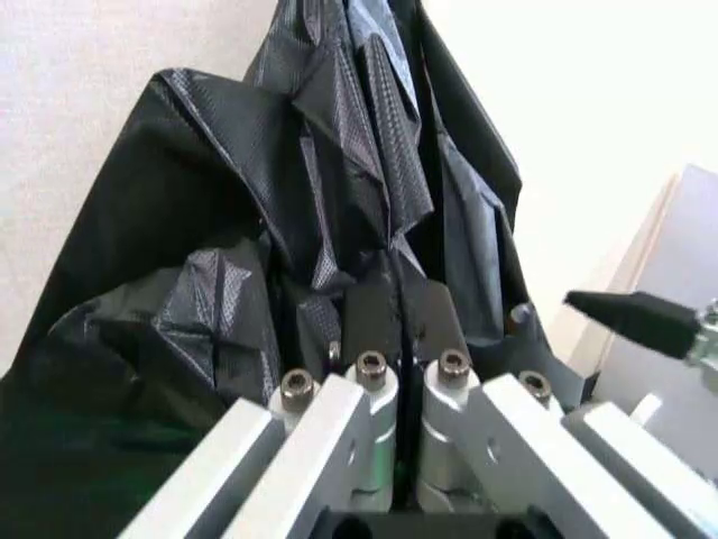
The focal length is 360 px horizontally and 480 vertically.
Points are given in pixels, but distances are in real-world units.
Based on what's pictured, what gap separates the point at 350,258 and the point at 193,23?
0.605 ft

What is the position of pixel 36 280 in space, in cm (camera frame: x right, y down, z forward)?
(-22.6, 0.4, 24.8)

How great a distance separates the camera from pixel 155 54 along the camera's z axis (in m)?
0.232

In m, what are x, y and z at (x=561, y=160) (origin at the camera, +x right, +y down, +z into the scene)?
(0.256, -0.107, 0.459)

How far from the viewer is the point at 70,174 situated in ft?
0.770

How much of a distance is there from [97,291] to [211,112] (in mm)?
65

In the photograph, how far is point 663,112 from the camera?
1.723 ft

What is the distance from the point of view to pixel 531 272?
528 millimetres

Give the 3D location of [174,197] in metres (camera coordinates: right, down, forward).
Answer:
(-0.067, -0.021, 0.131)

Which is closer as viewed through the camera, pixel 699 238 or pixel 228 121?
pixel 228 121

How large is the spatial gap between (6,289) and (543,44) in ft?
1.605

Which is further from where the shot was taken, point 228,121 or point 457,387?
point 228,121

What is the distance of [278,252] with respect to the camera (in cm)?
13.9

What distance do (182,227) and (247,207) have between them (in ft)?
0.081

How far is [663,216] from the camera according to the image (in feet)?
2.113

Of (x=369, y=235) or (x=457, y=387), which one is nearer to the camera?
(x=457, y=387)

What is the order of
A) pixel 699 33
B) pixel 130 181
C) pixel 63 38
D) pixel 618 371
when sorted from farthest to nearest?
1. pixel 618 371
2. pixel 699 33
3. pixel 63 38
4. pixel 130 181

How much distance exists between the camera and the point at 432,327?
4.16 inches

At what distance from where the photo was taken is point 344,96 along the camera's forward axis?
13.3 centimetres

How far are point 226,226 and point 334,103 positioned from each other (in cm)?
5.4

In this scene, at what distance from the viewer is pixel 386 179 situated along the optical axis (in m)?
0.138

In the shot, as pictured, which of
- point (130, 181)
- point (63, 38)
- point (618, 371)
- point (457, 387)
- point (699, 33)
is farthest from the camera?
point (618, 371)

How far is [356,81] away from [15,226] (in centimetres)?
24.5
